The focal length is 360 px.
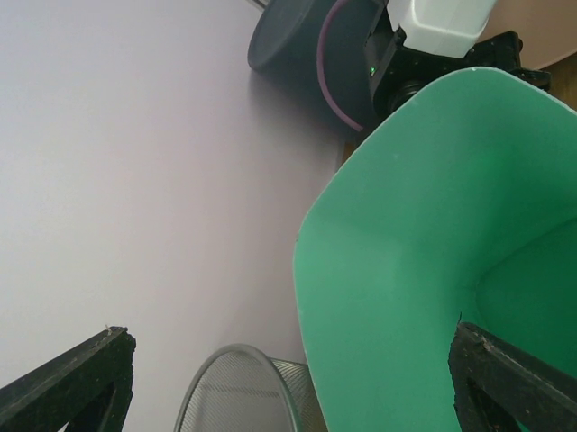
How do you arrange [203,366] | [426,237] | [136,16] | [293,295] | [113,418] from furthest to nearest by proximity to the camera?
1. [293,295]
2. [136,16]
3. [203,366]
4. [426,237]
5. [113,418]

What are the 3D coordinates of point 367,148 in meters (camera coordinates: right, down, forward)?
(0.063, -0.055, 0.276)

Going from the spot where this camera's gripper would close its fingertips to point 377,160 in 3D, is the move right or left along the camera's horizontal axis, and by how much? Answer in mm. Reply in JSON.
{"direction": "right", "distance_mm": 72}

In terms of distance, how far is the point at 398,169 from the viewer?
0.29m

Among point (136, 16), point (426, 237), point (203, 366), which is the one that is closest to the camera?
point (426, 237)

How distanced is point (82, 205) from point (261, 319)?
1.129ft

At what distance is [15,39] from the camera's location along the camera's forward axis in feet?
1.50

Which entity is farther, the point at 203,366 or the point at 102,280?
the point at 102,280

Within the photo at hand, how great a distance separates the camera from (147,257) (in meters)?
0.52

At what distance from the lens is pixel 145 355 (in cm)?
50.6

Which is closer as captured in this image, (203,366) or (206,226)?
(203,366)

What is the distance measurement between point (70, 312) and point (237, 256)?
261 millimetres

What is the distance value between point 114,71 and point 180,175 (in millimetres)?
182

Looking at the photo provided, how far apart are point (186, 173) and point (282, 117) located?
0.25 meters

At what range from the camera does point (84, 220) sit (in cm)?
47.8

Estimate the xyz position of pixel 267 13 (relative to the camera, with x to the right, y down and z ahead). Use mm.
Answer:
(-34, -357, 607)

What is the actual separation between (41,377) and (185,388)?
53.4 cm

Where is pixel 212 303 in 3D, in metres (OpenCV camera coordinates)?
(-0.123, 0.138, 0.580)

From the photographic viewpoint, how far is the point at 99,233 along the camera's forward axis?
19.22 inches

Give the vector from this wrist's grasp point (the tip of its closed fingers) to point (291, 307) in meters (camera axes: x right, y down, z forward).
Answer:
(0.008, 0.134, 0.584)

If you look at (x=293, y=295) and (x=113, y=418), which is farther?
(x=293, y=295)

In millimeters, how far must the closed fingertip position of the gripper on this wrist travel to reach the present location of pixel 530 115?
206

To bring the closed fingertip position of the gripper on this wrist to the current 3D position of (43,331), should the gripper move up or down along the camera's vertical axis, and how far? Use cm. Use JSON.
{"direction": "down", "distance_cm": 10.5}

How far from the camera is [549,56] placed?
44.7cm

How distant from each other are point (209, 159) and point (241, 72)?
0.19 meters

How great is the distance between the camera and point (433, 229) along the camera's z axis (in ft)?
1.11

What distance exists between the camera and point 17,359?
41.6cm
